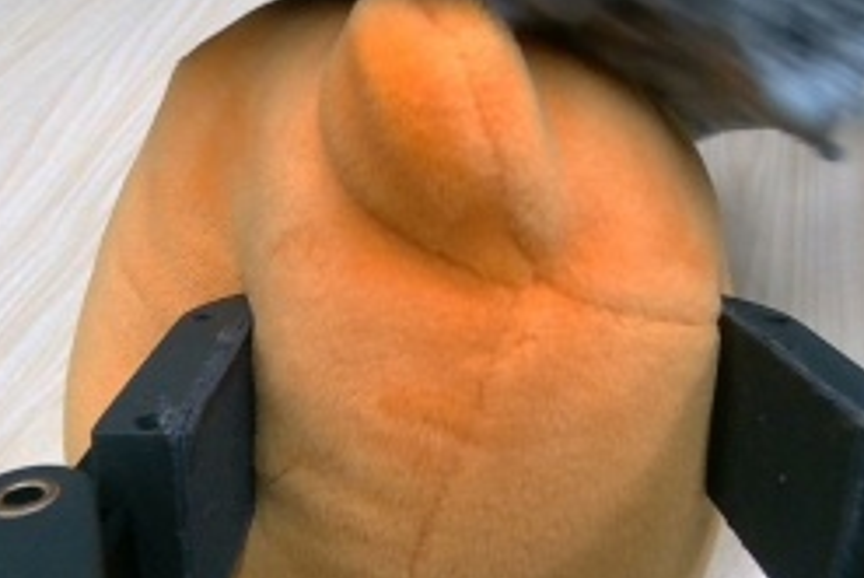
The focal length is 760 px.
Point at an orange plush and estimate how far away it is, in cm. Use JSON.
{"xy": [425, 387], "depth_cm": 7.7}
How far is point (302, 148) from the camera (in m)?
0.08
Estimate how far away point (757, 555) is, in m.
0.08
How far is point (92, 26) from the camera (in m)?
0.40
